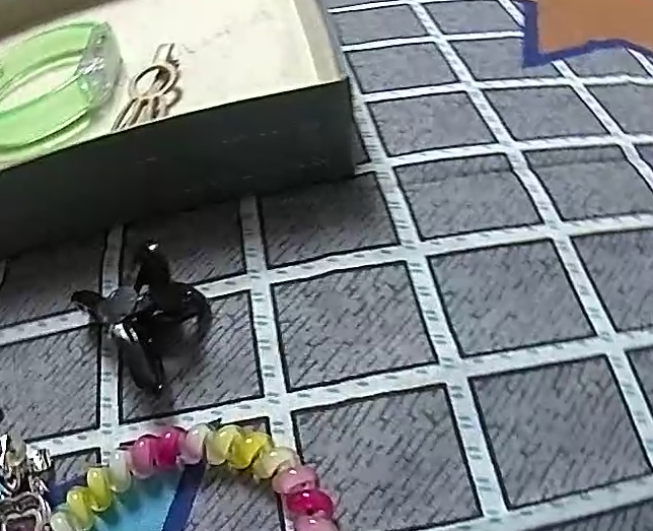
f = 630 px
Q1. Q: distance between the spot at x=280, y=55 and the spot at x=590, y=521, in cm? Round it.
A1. 20 cm.

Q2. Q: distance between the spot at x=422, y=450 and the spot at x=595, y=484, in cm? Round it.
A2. 4 cm.

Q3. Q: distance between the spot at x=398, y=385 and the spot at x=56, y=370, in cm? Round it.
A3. 9 cm.

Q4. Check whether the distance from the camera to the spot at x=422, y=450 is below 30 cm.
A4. Yes.

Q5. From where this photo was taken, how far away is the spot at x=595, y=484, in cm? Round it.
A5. 12 cm.

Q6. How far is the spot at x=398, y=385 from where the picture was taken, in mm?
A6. 145 mm.

